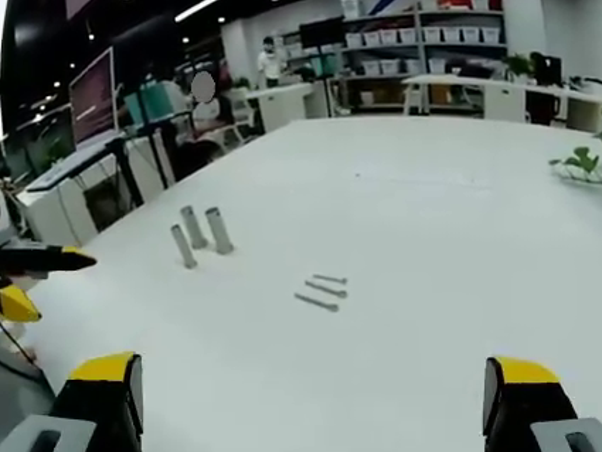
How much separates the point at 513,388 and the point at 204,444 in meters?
0.207

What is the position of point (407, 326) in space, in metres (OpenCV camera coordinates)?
(0.095, 0.090, 0.247)

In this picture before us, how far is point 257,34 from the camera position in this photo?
5368 millimetres

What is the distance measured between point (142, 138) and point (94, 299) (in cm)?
193.1

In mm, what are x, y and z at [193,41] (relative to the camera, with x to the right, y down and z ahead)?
(-2310, -3976, 5329)

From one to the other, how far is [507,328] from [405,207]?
25.0 cm

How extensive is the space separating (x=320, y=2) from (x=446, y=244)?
597.6 cm

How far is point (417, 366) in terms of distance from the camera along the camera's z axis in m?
0.209

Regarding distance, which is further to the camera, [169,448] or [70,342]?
[70,342]

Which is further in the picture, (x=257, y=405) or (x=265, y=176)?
(x=265, y=176)

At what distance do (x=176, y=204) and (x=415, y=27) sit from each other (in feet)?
16.899

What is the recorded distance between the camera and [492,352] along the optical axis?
199 mm

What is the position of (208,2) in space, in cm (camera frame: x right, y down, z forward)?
(-163.5, -400.5, 411.4)

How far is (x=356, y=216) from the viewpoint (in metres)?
0.436

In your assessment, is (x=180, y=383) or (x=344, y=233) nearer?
(x=180, y=383)

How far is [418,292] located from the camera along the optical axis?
0.281 m

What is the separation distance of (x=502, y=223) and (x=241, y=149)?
791 mm

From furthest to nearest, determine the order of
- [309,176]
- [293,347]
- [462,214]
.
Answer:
[309,176] → [462,214] → [293,347]

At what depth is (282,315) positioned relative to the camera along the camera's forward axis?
0.291 m

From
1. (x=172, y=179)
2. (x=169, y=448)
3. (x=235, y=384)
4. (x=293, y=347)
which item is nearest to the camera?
(x=169, y=448)

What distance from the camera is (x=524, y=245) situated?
0.977ft

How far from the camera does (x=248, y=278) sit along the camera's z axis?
35.3 cm

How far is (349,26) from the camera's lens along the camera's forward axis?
4543 millimetres
